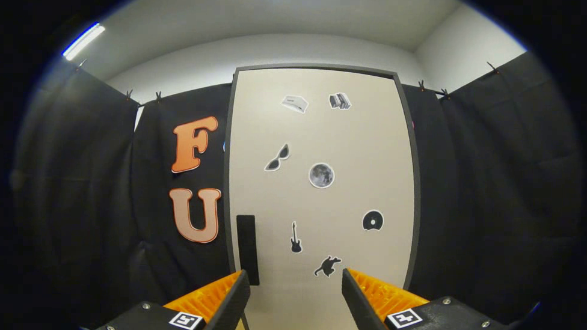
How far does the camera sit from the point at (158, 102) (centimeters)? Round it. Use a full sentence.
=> The distance from the camera to the point at (158, 102) comes out to 100 centimeters.
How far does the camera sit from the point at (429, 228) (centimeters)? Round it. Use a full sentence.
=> The distance from the camera to the point at (429, 228) comes out to 82 centimeters.
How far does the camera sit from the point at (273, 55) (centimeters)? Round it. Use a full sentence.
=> The distance from the camera to the point at (273, 55) comes out to 123 centimeters.
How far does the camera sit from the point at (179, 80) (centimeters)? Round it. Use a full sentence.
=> The distance from the camera to the point at (179, 80) comes out to 113 centimeters.
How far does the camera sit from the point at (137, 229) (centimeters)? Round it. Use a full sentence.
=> The distance from the camera to the point at (137, 229) comes out to 80 centimeters.
